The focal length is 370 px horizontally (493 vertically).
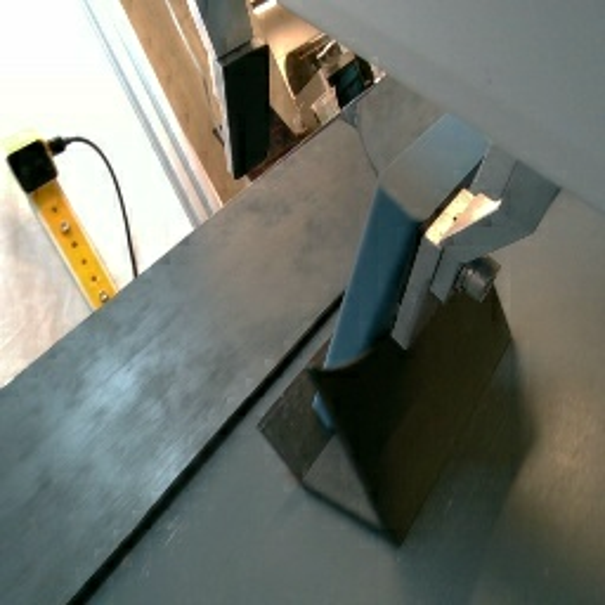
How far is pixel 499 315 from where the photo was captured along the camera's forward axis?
0.692 feet

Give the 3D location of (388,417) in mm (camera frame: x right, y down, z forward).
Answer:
(41, 37, 163)

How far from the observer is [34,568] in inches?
11.81

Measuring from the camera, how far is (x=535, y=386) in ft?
0.592

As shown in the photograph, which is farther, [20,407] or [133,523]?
[20,407]

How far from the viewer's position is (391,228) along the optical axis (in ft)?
0.402

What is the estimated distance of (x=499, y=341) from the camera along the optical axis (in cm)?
21.0

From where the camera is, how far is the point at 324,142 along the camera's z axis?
0.596 m

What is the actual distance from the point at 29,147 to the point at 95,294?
0.483 feet

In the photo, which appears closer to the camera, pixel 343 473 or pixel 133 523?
pixel 343 473

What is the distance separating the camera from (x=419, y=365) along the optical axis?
0.572ft

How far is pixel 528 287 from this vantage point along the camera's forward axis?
242 millimetres

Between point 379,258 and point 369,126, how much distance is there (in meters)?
0.499

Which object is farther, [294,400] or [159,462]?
[159,462]

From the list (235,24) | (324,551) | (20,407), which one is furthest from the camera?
(20,407)

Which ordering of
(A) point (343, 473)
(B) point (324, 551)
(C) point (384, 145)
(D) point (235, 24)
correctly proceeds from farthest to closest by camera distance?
(C) point (384, 145)
(A) point (343, 473)
(B) point (324, 551)
(D) point (235, 24)

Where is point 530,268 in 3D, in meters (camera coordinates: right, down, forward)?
(0.163, -0.019, 0.255)

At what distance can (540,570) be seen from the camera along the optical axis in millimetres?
125

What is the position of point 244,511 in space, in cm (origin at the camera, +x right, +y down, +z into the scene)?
(-3.5, 10.6, 25.3)

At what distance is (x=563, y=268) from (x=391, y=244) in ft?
0.571

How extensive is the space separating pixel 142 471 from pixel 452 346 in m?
0.283

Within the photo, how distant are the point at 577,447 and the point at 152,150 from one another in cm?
57.8

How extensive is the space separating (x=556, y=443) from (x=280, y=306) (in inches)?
12.06
